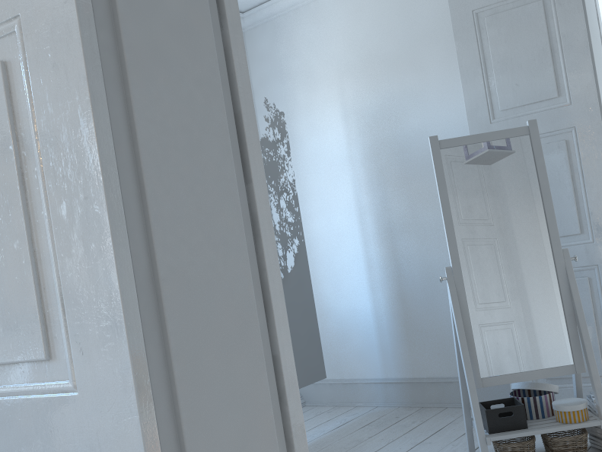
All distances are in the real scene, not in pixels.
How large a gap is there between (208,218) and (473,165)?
211 centimetres

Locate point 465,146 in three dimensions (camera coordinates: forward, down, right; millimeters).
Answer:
(3058, -360, 745)

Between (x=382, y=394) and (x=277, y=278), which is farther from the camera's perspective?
(x=382, y=394)

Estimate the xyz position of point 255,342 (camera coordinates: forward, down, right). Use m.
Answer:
(1.21, 0.21, -0.08)

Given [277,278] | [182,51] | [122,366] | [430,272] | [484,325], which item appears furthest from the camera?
[430,272]

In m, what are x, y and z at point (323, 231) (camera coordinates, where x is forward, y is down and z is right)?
(4.62, 0.04, 0.15)

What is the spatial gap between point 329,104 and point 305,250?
3.33ft

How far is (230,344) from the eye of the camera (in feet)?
3.82

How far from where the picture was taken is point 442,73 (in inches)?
158

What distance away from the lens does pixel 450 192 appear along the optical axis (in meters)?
3.04

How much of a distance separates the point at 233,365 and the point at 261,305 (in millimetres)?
144

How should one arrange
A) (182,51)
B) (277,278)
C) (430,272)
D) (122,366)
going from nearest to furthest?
1. (122,366)
2. (182,51)
3. (277,278)
4. (430,272)

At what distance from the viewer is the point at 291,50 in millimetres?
4695

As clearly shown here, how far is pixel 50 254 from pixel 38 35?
0.34 m

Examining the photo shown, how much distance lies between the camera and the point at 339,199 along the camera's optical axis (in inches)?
178

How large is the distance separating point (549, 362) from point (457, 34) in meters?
1.86

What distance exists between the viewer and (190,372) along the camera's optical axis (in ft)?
3.56

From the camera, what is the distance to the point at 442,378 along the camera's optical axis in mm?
4117

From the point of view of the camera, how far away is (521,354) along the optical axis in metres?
2.92

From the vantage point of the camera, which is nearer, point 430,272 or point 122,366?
point 122,366

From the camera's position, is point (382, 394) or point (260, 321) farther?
point (382, 394)

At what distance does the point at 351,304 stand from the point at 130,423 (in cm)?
357

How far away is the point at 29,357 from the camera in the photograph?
111 cm
